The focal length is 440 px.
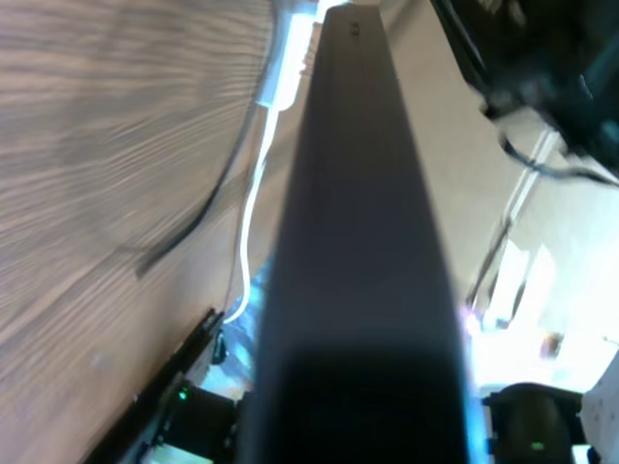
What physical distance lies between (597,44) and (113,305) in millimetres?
352

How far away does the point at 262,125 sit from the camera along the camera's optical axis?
1.755ft

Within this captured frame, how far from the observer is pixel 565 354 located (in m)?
0.931

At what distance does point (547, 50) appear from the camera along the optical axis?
0.640 feet

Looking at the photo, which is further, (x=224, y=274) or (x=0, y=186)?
(x=224, y=274)

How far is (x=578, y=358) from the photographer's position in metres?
0.925

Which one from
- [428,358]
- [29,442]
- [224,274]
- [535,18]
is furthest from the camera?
[224,274]

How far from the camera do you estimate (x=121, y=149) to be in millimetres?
288

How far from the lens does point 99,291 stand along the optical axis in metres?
0.322

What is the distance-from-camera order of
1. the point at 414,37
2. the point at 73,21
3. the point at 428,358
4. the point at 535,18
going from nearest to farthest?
the point at 428,358, the point at 535,18, the point at 73,21, the point at 414,37

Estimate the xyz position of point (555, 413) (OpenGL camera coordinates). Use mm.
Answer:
(210, -155, -352)

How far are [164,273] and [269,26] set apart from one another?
260 mm

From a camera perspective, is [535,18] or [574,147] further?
[574,147]

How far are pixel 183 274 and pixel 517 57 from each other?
0.371m

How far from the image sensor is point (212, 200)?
1.536ft

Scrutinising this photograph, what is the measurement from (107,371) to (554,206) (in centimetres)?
81.3

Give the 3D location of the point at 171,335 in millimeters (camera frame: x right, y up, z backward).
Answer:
(-147, -112, -494)

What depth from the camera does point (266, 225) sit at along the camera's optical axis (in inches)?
29.05

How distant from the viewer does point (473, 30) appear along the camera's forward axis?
21.0 centimetres

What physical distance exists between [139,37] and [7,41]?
8.6cm

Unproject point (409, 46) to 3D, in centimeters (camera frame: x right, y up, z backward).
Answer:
(18.4, 34.0, -79.5)

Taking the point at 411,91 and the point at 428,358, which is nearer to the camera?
the point at 428,358

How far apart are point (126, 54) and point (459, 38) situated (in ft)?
0.601
